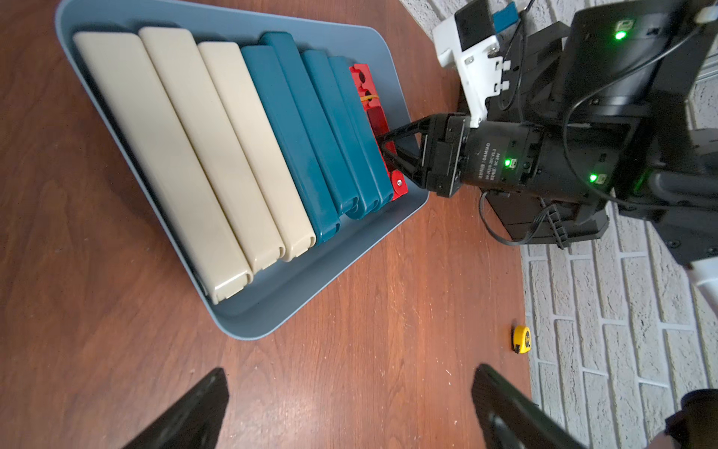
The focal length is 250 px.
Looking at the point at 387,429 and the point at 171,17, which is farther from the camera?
the point at 387,429

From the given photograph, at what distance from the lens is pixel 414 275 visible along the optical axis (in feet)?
1.145

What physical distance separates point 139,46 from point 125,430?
198 mm

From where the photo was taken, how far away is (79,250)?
13.7cm

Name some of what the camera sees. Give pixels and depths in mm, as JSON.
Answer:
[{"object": "yellow tape measure", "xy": [521, 339], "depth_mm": 570}]

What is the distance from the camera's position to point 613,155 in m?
0.197

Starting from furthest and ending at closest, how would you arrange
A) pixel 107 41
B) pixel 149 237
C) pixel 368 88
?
pixel 368 88 → pixel 149 237 → pixel 107 41

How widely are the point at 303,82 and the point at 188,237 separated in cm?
14.5

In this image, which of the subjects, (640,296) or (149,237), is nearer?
(149,237)

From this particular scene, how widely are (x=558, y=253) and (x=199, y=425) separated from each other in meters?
0.863

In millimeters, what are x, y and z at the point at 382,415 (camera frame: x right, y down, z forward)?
(32, 192, 280)

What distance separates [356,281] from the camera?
0.273m

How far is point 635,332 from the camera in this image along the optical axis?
0.571 meters

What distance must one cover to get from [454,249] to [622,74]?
304 millimetres

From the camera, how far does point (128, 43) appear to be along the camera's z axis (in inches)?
5.14

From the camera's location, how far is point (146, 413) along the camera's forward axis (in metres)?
0.149

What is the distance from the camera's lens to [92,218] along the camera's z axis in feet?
0.465

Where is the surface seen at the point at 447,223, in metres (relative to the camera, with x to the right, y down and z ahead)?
(0.159, -0.010, 0.428)
